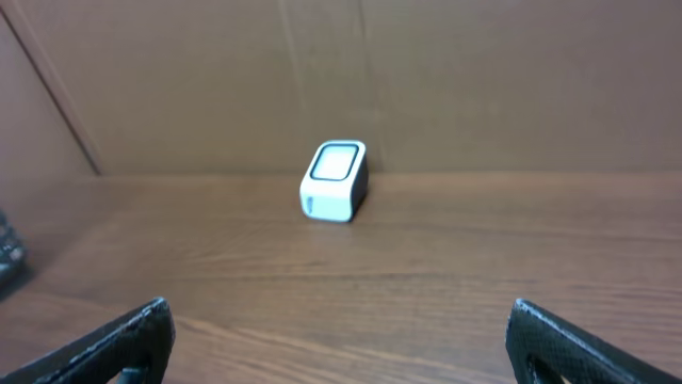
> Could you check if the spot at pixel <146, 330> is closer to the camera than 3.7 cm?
no
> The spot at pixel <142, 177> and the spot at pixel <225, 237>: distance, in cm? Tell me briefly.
Estimated: 46.0 cm.
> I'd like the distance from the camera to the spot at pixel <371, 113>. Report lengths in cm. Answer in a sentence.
Its depth is about 62.7 cm.
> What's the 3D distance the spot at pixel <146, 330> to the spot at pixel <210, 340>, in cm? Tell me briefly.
36.5 cm or so.
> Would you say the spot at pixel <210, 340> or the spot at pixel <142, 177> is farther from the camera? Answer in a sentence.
It's the spot at pixel <142, 177>.
